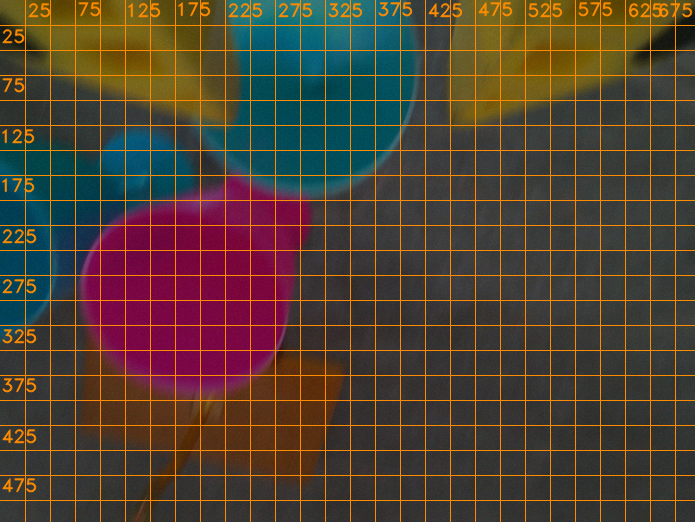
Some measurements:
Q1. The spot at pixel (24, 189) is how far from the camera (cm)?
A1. Roughly 15.8 centimetres from the viewpoint.

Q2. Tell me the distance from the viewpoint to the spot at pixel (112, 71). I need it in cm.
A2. It's 7.0 centimetres away.

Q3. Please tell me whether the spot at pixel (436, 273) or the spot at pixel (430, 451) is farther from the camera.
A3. The spot at pixel (430, 451), by depth.

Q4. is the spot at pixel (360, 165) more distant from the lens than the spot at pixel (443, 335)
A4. No.

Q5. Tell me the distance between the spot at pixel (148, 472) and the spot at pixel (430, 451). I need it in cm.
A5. 27.7 centimetres

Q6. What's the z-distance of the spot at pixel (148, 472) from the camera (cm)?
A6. It's 41.6 centimetres away.

